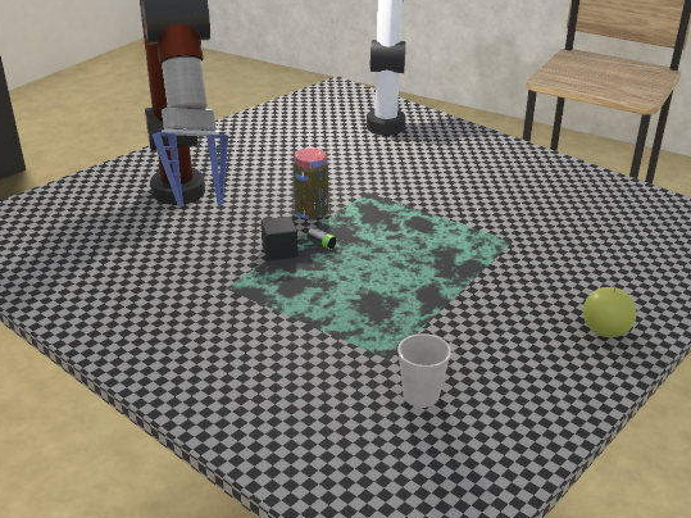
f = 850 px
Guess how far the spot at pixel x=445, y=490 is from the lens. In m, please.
Approx. 1.08m.
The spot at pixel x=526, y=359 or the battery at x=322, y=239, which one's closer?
The spot at pixel x=526, y=359.
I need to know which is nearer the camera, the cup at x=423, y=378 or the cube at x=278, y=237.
The cup.
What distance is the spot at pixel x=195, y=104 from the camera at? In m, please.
Approx. 1.23m.
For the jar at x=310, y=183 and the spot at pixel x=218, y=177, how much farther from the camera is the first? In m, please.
Approx. 0.34m.
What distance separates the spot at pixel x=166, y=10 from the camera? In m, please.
Approx. 1.22m.
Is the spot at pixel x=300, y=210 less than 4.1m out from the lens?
Yes.
